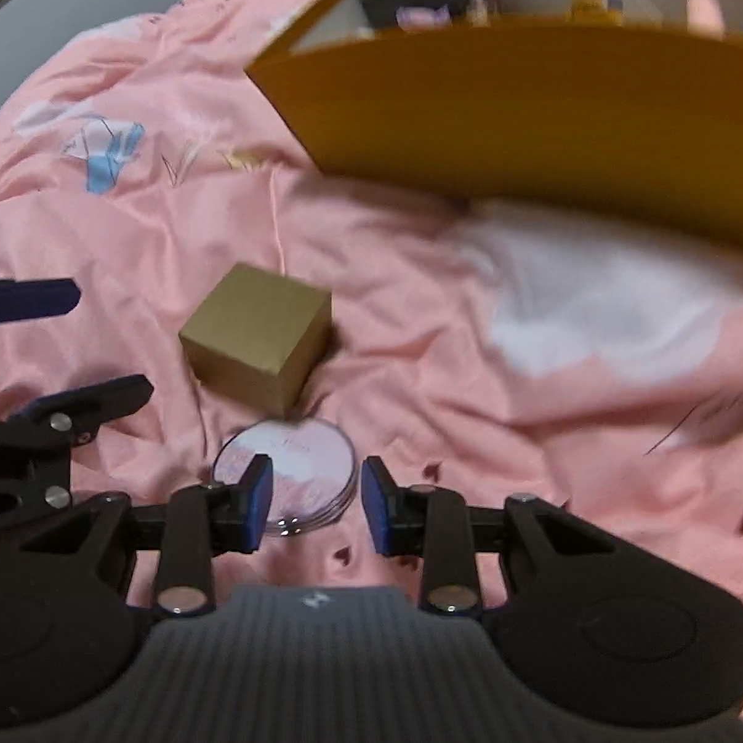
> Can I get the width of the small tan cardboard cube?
69 mm.
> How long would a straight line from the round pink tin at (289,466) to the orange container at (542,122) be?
198 mm.
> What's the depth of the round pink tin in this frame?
216 mm.
